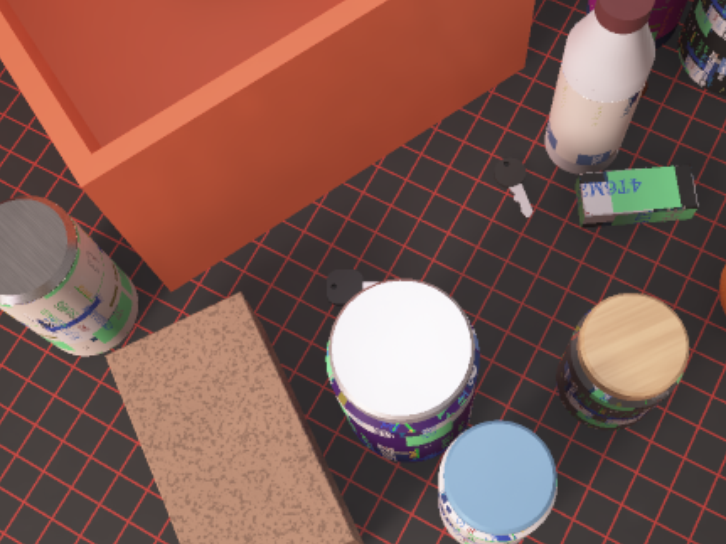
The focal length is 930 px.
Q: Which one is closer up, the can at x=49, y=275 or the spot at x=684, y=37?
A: the can at x=49, y=275
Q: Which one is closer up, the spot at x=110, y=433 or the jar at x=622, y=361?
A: the jar at x=622, y=361
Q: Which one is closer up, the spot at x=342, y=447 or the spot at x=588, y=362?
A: the spot at x=588, y=362
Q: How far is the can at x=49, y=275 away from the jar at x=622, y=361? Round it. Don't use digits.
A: thirty-two centimetres
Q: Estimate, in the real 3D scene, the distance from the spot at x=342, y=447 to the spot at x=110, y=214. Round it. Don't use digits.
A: twenty-one centimetres
